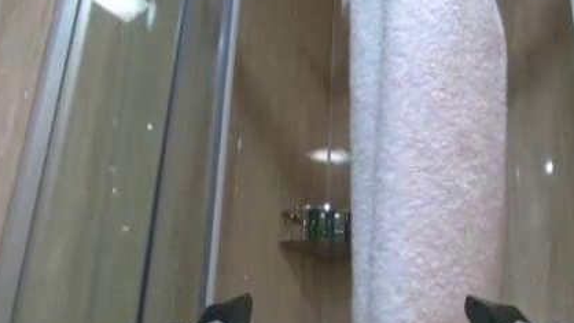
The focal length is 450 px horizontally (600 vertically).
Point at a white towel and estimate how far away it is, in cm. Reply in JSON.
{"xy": [429, 50], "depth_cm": 33.4}
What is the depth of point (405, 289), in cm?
28.6
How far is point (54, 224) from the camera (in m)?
0.732
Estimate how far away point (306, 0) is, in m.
1.523
